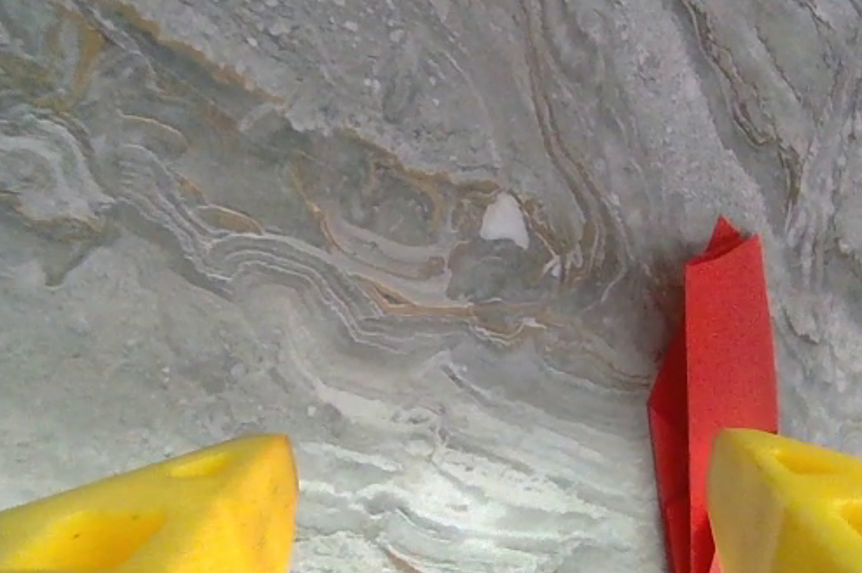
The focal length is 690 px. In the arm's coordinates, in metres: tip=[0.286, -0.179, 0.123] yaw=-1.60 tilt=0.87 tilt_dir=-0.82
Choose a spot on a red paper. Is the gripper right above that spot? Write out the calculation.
Red paper: at (716, 381)
Where the gripper would land: (227, 387)
Gap right in the picture ≈ 0.196 m
Gap up in the picture ≈ -0.013 m
Picture right, in the arm's axes = (cos(yaw), sin(yaw)) = (cos(-1.60), sin(-1.60)) = (-0.029, -1.000)
Picture up, in the arm's axes = (-sin(yaw), cos(yaw)) = (1.000, -0.029)
Move = gap right * picture right + gap up * picture up = 0.196 * (-0.029, -1.000) + (-0.013) * (1.000, -0.029) = (-0.019, -0.196) m
Goal = tip + move = (0.286, -0.179) + (-0.019, -0.196) = (0.267, -0.375) m
Length of the move = sqrt((-0.019)^2 + (-0.196)^2) = 0.197 m
Lined up (within 0.02 m)? 0.197 >= 0.02, so no
